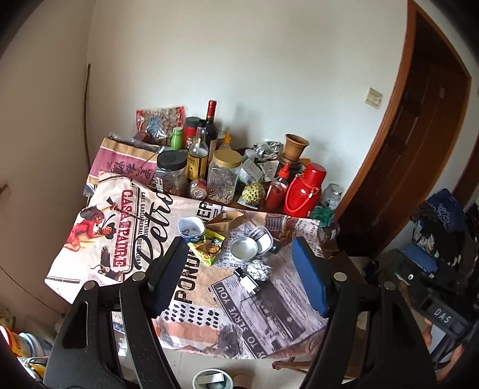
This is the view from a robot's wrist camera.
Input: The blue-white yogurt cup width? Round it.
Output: 7 cm.
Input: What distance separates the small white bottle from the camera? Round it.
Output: 38 cm.
